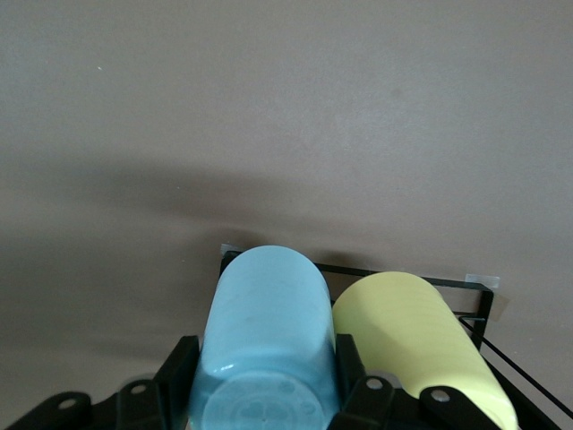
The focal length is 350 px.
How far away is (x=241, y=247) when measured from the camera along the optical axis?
28.1cm

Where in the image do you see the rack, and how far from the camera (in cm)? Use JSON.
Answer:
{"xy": [484, 303], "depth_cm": 30.0}

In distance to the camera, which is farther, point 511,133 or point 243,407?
point 511,133

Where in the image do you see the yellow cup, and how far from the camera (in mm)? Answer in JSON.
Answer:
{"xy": [416, 345], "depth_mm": 150}

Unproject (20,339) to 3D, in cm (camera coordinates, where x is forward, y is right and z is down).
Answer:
(28.6, -22.3, 10.0)

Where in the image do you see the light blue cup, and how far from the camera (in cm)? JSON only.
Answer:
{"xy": [264, 332], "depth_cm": 12.4}

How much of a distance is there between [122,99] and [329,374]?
238 millimetres

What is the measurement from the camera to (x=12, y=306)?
0.28 m

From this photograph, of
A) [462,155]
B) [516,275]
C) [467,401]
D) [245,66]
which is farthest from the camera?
[516,275]

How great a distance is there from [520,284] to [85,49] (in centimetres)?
39.5

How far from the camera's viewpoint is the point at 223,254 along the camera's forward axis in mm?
281

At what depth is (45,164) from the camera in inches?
10.23

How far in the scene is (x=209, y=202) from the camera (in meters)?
0.27

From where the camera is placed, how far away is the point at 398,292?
0.611ft

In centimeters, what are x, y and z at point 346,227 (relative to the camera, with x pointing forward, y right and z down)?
(28.3, 4.7, 0.7)

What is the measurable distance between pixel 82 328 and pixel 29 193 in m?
0.12

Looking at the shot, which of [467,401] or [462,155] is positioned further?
[462,155]

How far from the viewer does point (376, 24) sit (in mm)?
253

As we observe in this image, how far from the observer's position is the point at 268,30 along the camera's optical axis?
250 millimetres

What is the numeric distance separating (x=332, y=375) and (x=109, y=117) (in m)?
0.24
